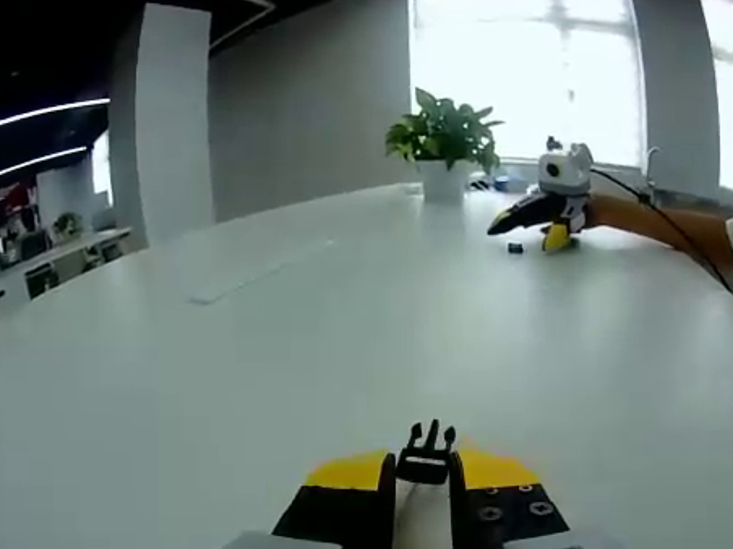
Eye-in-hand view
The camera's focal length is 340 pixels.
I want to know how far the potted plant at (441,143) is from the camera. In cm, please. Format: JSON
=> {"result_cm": 97}
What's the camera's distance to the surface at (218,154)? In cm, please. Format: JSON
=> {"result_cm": 315}
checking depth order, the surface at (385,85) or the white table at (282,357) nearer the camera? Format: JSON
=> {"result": "white table at (282,357)"}
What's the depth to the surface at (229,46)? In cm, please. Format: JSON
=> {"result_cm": 277}
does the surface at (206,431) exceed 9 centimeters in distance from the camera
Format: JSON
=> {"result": true}
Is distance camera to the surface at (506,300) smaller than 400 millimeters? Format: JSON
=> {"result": true}
